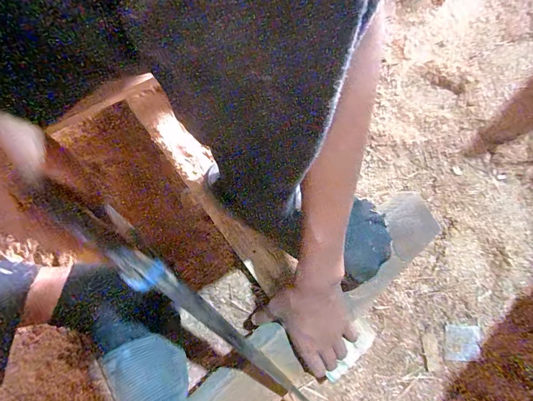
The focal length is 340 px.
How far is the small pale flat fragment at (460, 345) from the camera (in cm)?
50.0
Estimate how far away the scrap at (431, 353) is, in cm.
49.8
